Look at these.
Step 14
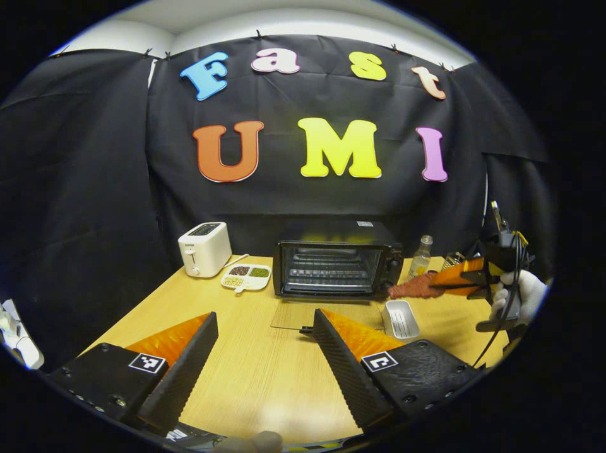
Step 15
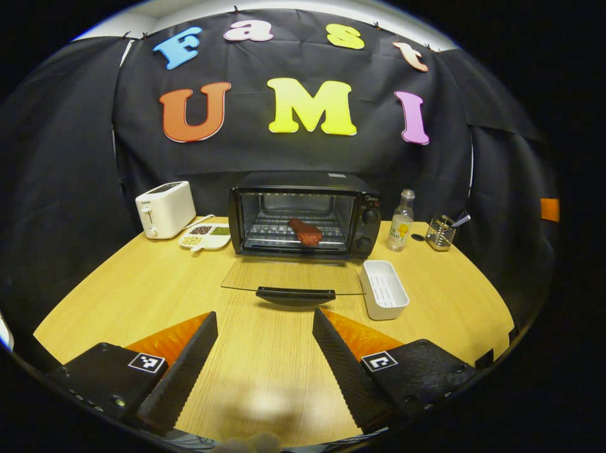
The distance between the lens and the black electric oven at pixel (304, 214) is 61.7 centimetres.
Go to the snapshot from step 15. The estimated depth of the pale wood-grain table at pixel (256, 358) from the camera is 22.1 centimetres.
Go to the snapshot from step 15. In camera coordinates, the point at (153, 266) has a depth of 37.7 centimetres.
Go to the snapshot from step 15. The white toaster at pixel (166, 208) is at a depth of 46.0 centimetres.
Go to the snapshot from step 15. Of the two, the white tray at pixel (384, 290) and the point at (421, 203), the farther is the point at (421, 203).
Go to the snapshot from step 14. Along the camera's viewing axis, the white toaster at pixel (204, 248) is 53.4 centimetres out.
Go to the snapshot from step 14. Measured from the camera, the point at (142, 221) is 61.2 centimetres away.
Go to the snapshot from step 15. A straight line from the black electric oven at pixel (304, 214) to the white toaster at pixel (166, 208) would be 41.1 centimetres long.
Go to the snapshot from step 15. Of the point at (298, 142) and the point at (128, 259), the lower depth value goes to the point at (128, 259).
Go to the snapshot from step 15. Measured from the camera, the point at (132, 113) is 44.5 centimetres away.
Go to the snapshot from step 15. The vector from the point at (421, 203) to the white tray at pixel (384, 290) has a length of 63.8 centimetres.
